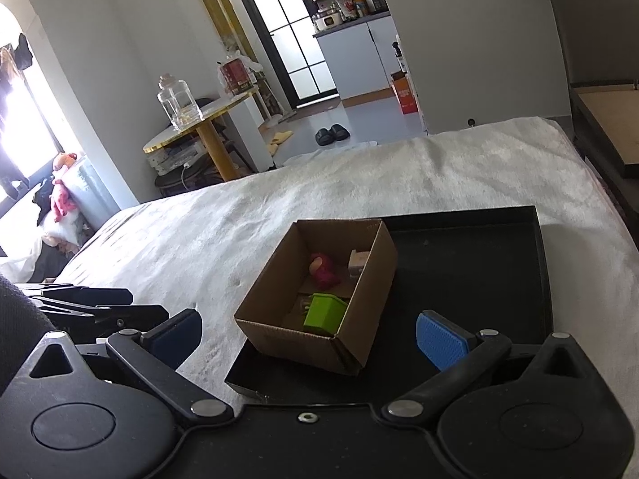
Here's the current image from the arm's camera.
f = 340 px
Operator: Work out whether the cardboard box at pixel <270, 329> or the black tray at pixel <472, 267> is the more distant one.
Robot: Farther: the black tray
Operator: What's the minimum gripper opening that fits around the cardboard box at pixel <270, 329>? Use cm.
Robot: Somewhere near 18.0cm.
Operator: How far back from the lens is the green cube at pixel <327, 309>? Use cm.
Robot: That's 42.7cm.
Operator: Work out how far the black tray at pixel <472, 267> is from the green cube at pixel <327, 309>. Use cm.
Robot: My estimate is 22.5cm.
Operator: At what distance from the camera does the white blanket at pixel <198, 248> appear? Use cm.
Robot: It's roughly 86.2cm from the lens.
